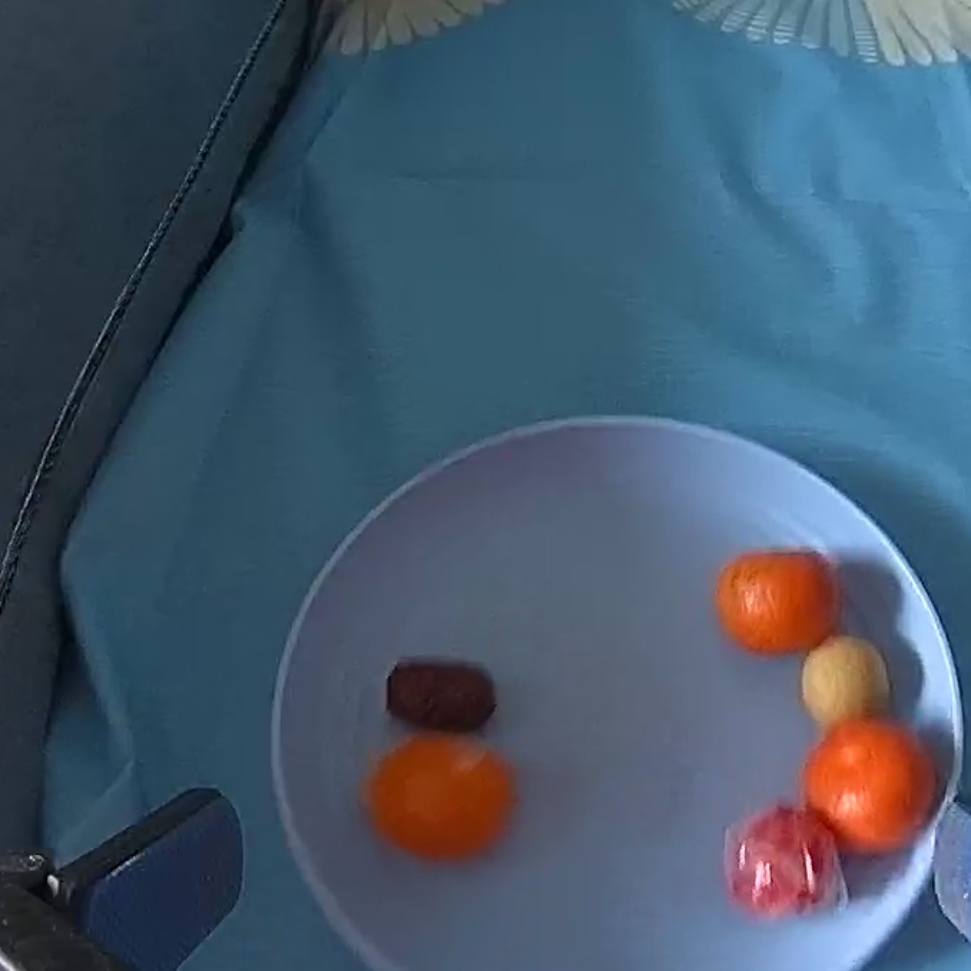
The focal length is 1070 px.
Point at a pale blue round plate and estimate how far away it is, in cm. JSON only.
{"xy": [566, 553], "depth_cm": 33.6}
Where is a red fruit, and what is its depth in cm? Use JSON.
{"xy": [781, 864], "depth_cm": 26.6}
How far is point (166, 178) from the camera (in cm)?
39.6
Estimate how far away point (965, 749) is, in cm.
30.5
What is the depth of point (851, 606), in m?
0.318
